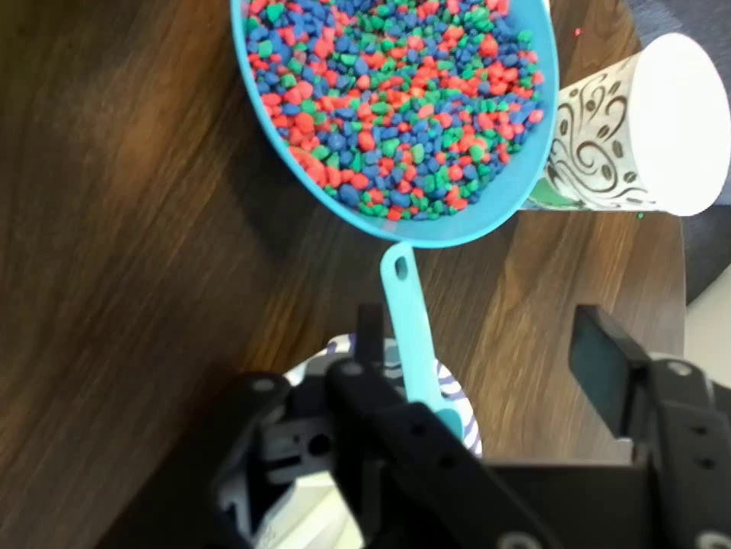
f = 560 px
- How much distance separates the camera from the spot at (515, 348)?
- The depth is 368 mm.
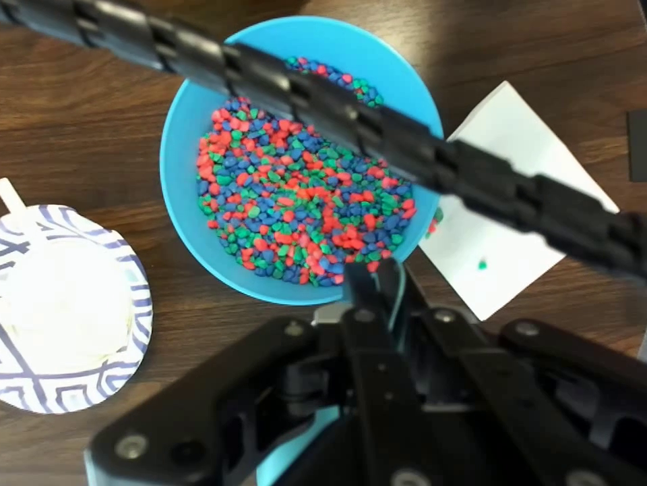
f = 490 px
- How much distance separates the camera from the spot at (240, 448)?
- The depth is 99 mm.
